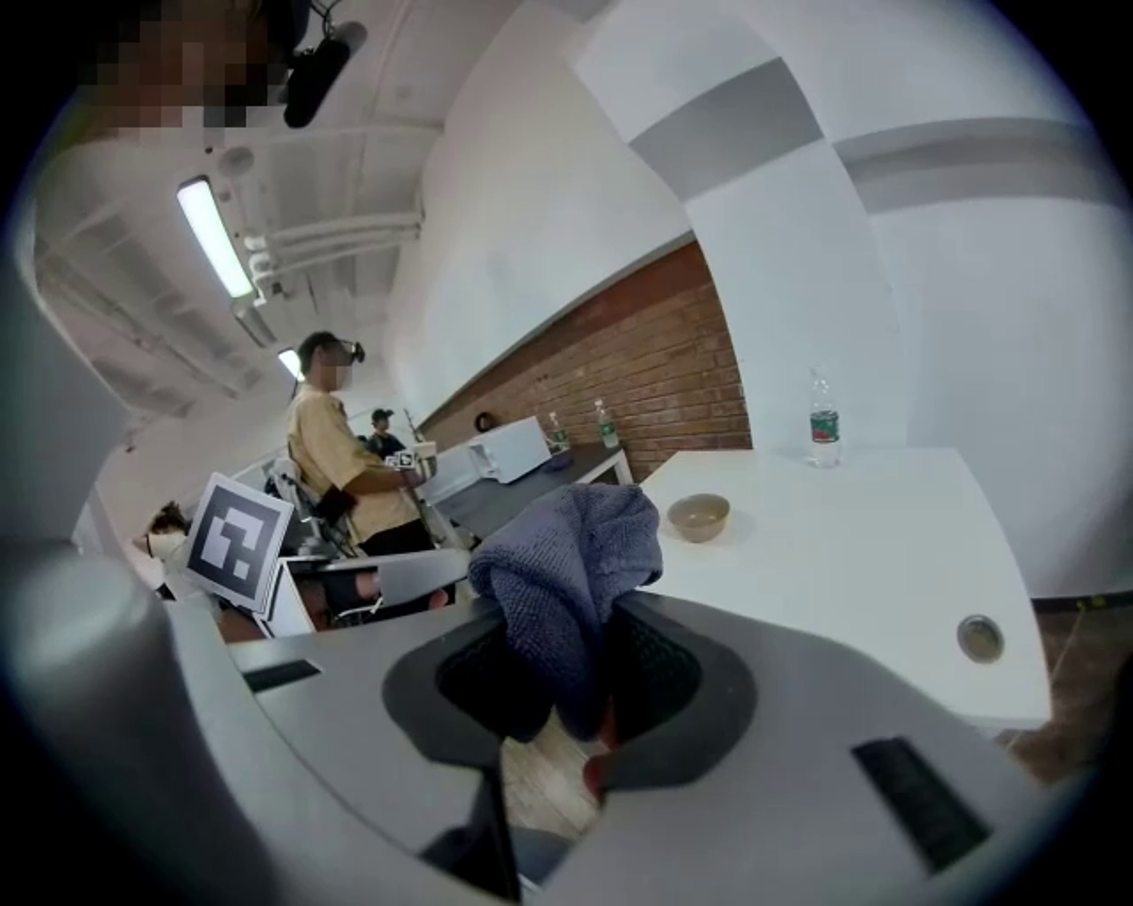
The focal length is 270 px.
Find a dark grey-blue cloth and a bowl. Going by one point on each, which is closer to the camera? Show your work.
Dark grey-blue cloth: pixel (585, 545), depth ≈ 9.9 cm
Bowl: pixel (698, 517), depth ≈ 47.8 cm
Depths: 9.9 < 47.8
Closer to the camera: dark grey-blue cloth
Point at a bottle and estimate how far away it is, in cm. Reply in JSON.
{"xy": [820, 397], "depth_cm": 43.4}
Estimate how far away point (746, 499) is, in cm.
49.8
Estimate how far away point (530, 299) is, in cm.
116.2
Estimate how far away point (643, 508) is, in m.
0.109
